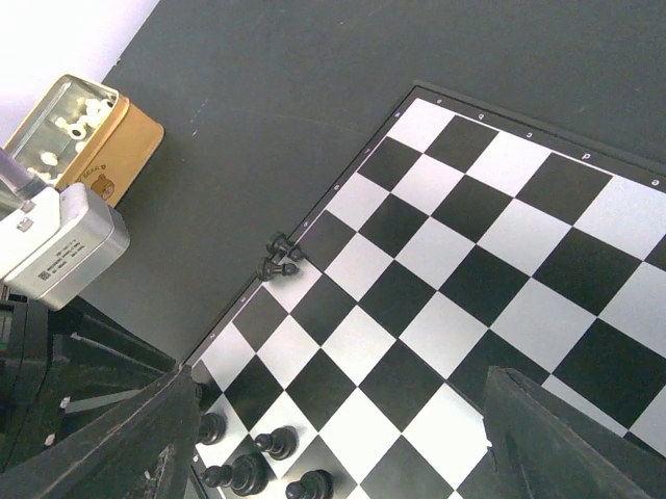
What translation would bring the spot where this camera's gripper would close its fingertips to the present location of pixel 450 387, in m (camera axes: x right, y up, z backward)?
(0.054, -0.030, -0.093)

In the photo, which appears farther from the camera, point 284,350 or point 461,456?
point 284,350

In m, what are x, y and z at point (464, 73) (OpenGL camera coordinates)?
(0.093, 0.122, -0.277)

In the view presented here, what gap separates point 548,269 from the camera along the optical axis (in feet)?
0.621

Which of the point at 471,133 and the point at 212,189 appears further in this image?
the point at 212,189

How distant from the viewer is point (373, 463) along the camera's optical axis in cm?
19.1

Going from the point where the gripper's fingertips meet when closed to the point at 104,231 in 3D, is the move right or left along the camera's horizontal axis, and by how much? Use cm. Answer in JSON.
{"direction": "left", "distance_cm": 9.3}

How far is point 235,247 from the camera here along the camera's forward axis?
31.3 centimetres

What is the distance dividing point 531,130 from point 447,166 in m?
0.048

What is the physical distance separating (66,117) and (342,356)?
1.662 ft

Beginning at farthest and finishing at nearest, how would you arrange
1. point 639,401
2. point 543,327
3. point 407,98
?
point 407,98
point 543,327
point 639,401

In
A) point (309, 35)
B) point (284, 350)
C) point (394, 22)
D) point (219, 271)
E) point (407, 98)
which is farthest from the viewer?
point (309, 35)

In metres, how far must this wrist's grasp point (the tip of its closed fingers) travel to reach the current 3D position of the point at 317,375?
0.131

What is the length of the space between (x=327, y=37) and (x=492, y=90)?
17.5 cm

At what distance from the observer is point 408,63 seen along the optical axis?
1.005 ft

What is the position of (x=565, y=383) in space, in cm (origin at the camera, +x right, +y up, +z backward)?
(9.9, -5.5, -16.9)

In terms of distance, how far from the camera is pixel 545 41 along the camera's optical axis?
0.258 m

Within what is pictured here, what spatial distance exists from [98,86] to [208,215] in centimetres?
22.8

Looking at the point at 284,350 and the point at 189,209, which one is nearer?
the point at 284,350

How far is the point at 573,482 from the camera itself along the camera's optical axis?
0.061 meters

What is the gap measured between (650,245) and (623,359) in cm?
5.2

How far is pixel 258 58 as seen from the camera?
406 mm

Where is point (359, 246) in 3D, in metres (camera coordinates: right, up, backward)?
(0.018, 0.002, -0.243)

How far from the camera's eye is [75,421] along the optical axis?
0.652 feet

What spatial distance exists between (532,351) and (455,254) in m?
0.060

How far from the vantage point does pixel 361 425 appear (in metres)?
0.200

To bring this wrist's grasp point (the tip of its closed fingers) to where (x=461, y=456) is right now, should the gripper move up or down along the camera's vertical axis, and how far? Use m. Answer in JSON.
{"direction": "down", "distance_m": 0.056}
